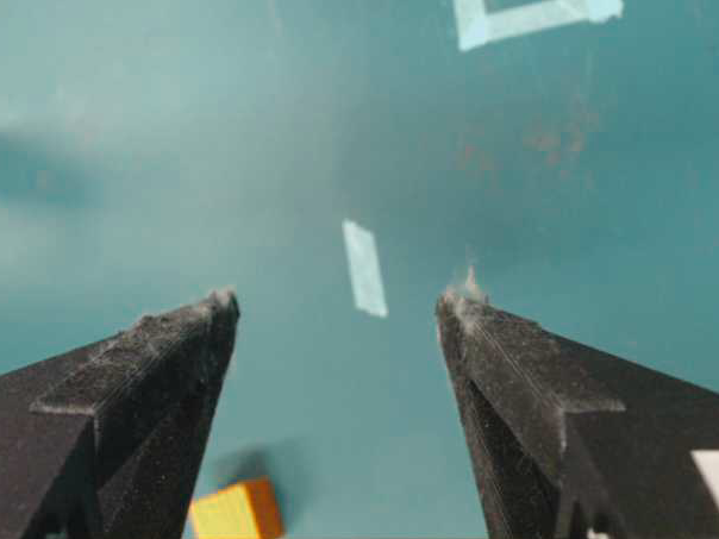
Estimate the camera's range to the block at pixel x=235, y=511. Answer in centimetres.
It's roughly 29.4 cm from the lens.
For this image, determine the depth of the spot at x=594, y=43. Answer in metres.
Roughly 0.321 m from the viewpoint.
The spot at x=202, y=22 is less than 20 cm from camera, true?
No
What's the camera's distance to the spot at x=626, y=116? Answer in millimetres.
It's roughly 312 mm from the lens.
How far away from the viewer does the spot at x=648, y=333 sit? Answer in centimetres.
Depth: 29.4 cm.
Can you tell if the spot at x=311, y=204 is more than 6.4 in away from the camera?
Yes
